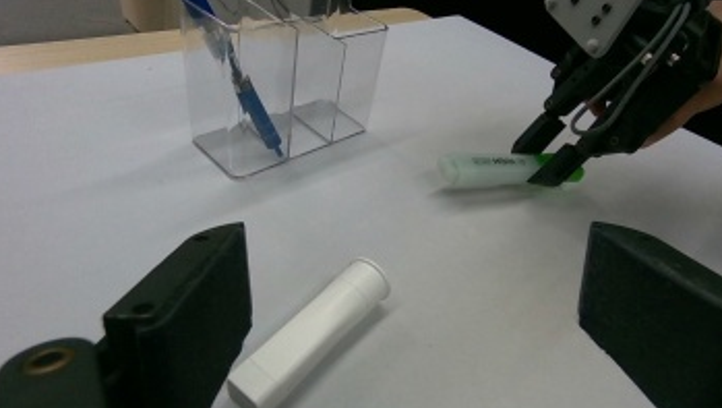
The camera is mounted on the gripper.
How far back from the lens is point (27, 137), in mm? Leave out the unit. 301
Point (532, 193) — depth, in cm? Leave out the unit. 34.9
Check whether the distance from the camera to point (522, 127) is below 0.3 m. No.
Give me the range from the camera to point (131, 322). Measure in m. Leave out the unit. 0.064
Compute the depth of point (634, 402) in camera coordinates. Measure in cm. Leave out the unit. 22.0
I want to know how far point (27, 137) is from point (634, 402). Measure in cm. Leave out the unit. 39.3
